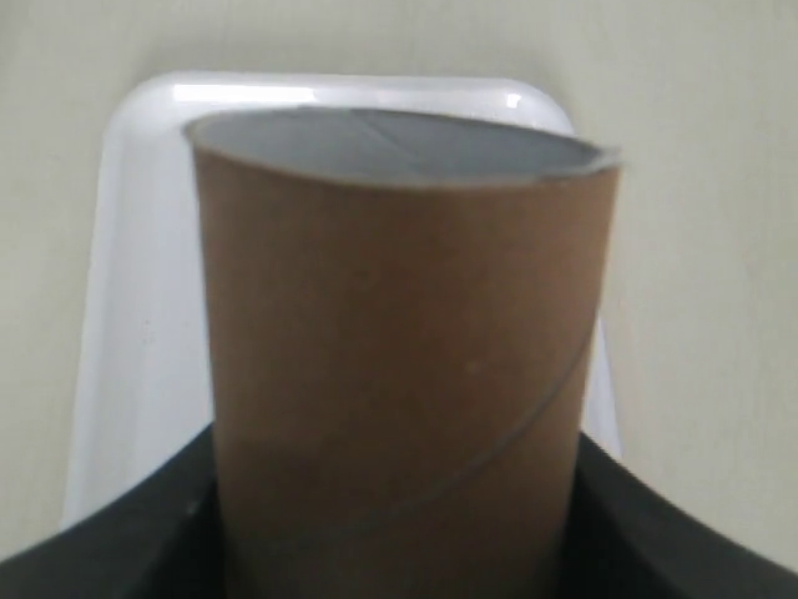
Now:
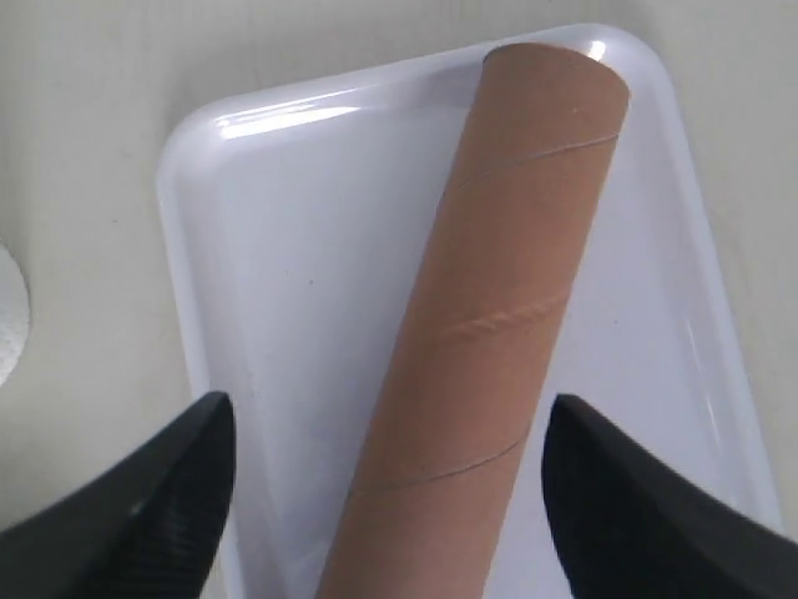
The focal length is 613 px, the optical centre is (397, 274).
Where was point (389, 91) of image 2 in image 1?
[336, 95]
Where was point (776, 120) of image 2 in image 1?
[660, 190]
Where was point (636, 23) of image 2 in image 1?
[555, 90]
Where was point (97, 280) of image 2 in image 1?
[26, 200]
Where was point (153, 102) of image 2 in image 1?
[125, 62]
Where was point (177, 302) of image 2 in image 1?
[96, 232]
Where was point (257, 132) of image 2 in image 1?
[211, 104]
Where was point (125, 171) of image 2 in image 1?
[81, 112]
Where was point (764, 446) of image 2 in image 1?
hidden
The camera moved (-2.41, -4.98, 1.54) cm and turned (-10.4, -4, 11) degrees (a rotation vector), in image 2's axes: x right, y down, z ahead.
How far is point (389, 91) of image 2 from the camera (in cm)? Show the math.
Match in image 1: (336, 95)
Lens distortion: small
Without the rotation = (336, 95) rotated by (10.4, 4, -11) degrees = (330, -19)
Shift in y = -19 - 91 = -110 px
Pixels from centre = -19 - 274 = -293 px
Depth = (focal length · move down - pixels from centre · move ahead) / shift = (613 · (-4.98) - (-293) · 1.54) / (-110) = (-3052.74 - (-451.22)) / (-110) = -2601.52 / (-110) = 23.7 cm
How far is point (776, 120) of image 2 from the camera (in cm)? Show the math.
Match in image 1: (660, 190)
Lens distortion: small
Without the rotation = (660, 190) rotated by (10.4, 4, -11) degrees = (693, 10)
Shift in y = 10 - 120 = -110 px
Pixels from centre = 10 - 274 = -264 px
Depth = (focal length · move down - pixels from centre · move ahead) / shift = (613 · (-4.98) - (-264) · 1.54) / (-110) = (-3052.74 - (-406.56)) / (-110) = -2646.18 / (-110) = 24.1 cm
